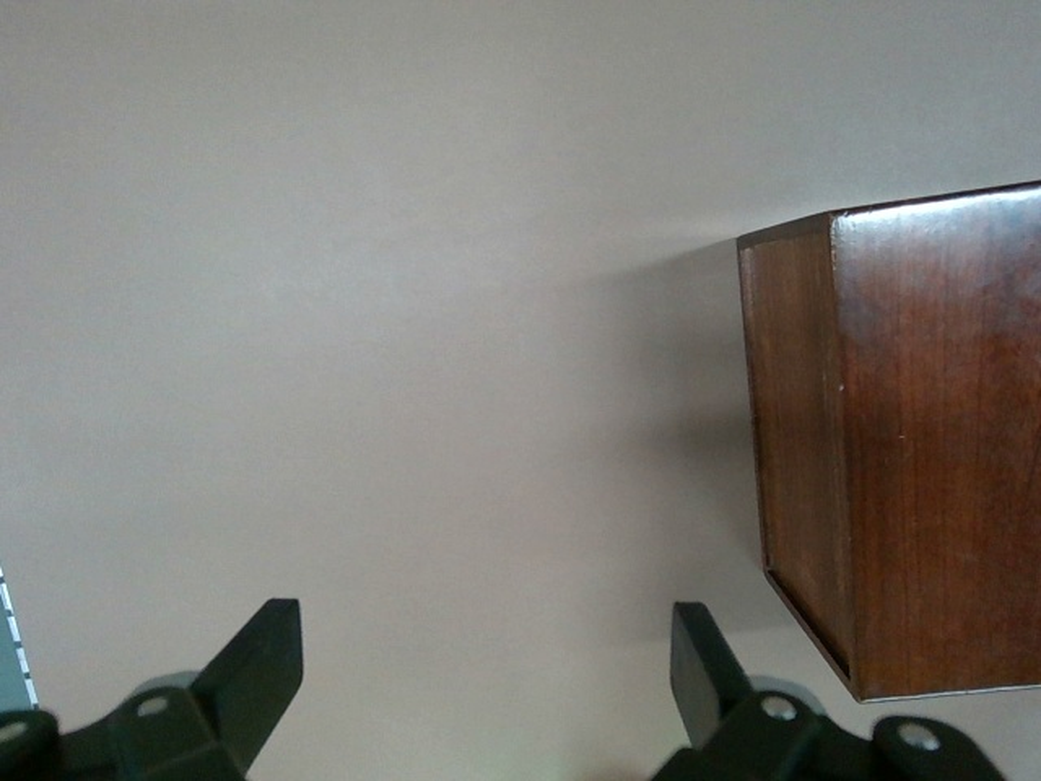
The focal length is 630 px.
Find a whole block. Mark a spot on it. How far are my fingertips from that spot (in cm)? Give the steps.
Where the fingertips would meet: pixel (486, 636), depth ≈ 16.4 cm
Whole block: pixel (895, 313), depth ≈ 40.2 cm
Ahead = object depth - fingertip depth = 40.2 - 16.4 = 23.8 cm
Right of the fingertips ≈ 24.8 cm
Down from the fingertips ≈ -11.6 cm
Straight-line distance = √(ahead² + right² + down²) = √(23.8² + 24.8² + (-11.6)²) = 36.3 cm
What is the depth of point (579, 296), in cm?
61.9
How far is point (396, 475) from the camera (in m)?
0.66
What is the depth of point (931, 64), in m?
0.57
